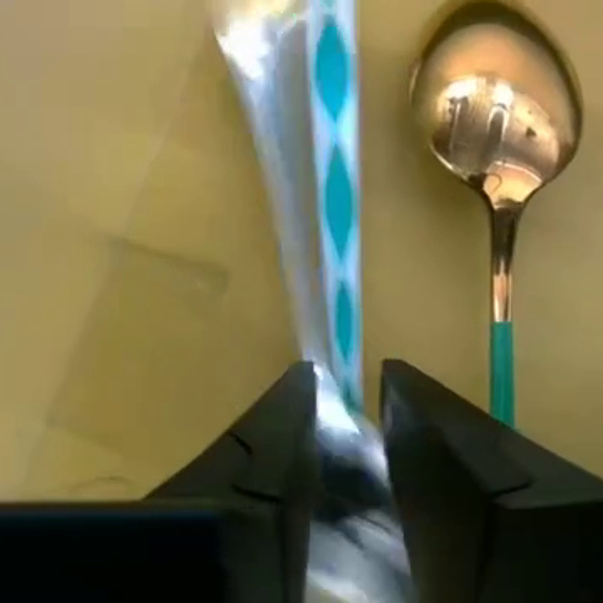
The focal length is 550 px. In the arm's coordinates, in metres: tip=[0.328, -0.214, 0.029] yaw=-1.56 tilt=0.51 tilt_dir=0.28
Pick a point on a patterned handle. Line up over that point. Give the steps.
Patterned handle: at (340, 377)
Going straight down, the gripper lands at: (366, 388)
Offset right in the picture ~ -0.006 m
Offset up in the picture ~ 0.003 m
Picture right, in the arm's axes = (cos(yaw), sin(yaw)) = (cos(-1.56), sin(-1.56)) = (0.011, -1.000)
Picture up, in the arm's axes = (-sin(yaw), cos(yaw)) = (1.000, 0.011)
Move = offset right * picture right + offset up * picture up = -0.006 * (0.011, -1.000) + 0.003 * (1.000, 0.011) = (0.003, 0.006) m
New position = tip + move = (0.328, -0.214) + (0.003, 0.006) = (0.331, -0.208) m
Length of the move = sqrt(0.003**2 + 0.006**2) = 0.007 m
Lined up already (within 0.02 m)? 0.007 < 0.02, so yes
